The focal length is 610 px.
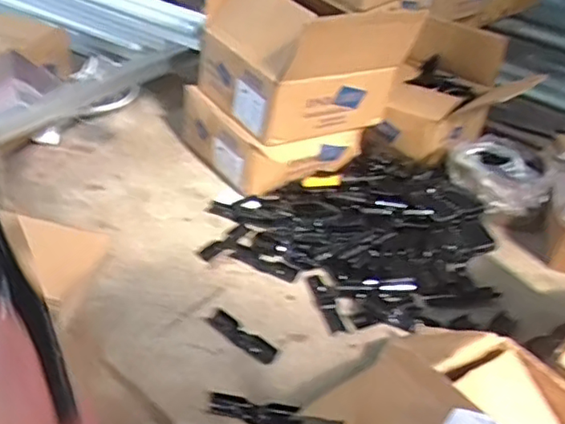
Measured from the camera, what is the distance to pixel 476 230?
3.823ft

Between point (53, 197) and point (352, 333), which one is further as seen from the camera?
point (53, 197)

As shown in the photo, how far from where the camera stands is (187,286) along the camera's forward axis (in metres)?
1.018

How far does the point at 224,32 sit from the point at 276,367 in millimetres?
655

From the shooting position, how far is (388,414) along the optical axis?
0.624 meters

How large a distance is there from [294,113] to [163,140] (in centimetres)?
35.7

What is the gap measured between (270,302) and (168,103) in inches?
27.27

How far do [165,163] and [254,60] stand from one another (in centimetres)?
32.2

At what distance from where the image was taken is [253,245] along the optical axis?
1106 millimetres

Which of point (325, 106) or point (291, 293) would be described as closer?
point (291, 293)

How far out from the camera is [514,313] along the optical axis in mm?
1049

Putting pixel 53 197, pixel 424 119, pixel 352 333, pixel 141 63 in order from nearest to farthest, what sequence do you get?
pixel 352 333 < pixel 53 197 < pixel 424 119 < pixel 141 63

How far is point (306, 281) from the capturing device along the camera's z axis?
104.1cm

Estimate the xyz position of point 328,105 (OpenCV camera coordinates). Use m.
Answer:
(0.089, -0.205, 1.176)

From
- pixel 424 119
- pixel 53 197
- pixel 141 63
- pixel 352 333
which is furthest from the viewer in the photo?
pixel 141 63

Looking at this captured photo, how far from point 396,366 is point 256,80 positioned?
2.166ft

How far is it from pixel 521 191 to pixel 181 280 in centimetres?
67.1

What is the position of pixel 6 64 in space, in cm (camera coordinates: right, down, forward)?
(-55.9, -29.8, 122.0)

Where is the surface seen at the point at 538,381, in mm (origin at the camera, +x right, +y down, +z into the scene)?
(320, 211, 781)

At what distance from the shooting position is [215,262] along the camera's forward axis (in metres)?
1.076

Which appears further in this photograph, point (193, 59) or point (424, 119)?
point (193, 59)

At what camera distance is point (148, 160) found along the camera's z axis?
130.4 cm

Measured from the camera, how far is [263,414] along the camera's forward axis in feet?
2.708
